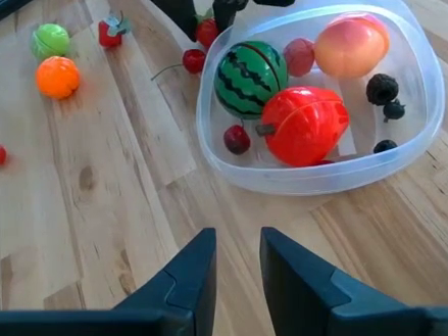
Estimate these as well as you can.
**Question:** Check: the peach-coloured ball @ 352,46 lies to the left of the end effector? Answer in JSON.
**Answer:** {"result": false}

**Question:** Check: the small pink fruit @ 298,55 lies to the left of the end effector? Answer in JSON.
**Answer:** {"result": false}

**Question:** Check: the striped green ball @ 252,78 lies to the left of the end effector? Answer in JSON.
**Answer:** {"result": false}

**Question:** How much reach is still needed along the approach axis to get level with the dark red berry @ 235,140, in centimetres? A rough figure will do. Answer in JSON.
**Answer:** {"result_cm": 19}

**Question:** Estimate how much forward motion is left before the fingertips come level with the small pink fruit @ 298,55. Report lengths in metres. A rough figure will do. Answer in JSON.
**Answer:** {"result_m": 0.23}

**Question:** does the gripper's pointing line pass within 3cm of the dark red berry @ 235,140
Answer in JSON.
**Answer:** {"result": true}

